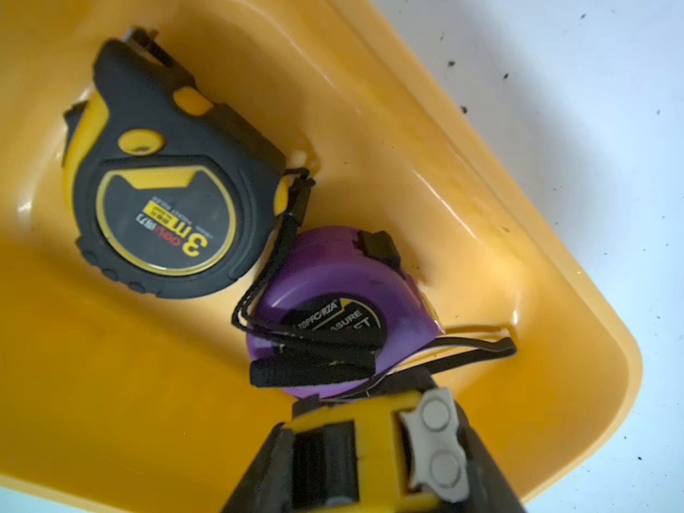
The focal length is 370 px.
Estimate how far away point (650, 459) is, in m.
0.313
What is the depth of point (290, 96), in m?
0.135
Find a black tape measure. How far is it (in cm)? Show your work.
Position in the image: (174, 170)
Edge pixels: (84, 258), (224, 104)
Span in the image = √((224 - 84)² + (258 - 104)²) = 208 px
Actual span ≈ 6.1 cm
Depth = focal length × actual span / span in the image = 370 × 6.1 / 208 = 10.9 cm
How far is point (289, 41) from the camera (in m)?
0.127
